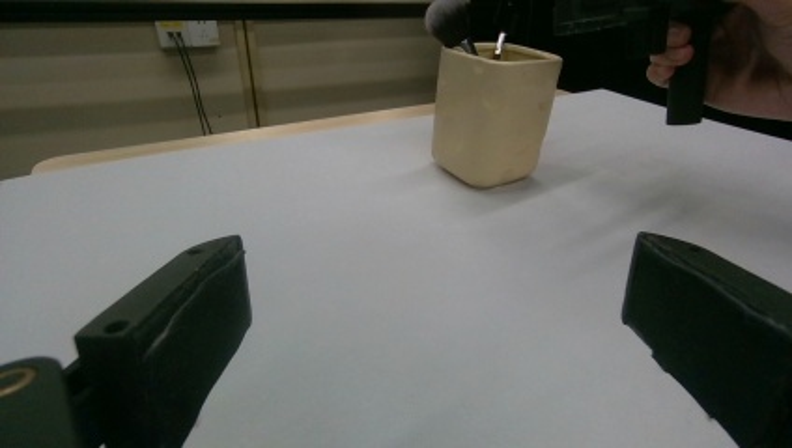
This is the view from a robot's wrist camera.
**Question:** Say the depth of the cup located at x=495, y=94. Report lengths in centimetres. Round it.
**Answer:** Around 31 centimetres

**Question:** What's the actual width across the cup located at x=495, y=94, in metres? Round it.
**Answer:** Around 0.10 metres

